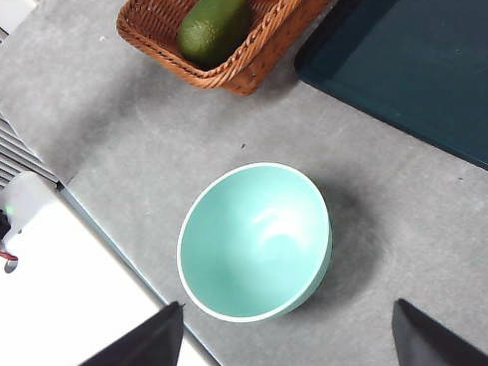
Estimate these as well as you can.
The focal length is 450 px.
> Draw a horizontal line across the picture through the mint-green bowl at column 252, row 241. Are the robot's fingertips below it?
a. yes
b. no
a
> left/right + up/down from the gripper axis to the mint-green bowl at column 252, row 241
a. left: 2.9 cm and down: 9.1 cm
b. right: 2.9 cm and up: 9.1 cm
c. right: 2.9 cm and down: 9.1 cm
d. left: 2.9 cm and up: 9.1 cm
a
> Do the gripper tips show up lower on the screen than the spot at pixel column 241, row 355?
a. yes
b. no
b
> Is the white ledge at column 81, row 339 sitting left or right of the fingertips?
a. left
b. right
a
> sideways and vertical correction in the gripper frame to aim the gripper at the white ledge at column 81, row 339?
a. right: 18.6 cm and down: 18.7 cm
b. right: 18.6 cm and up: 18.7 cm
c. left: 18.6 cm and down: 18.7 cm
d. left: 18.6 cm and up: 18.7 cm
c
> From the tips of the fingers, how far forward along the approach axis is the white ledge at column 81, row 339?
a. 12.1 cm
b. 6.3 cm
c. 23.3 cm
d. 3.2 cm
c
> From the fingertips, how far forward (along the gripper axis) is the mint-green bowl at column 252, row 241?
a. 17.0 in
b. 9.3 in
b
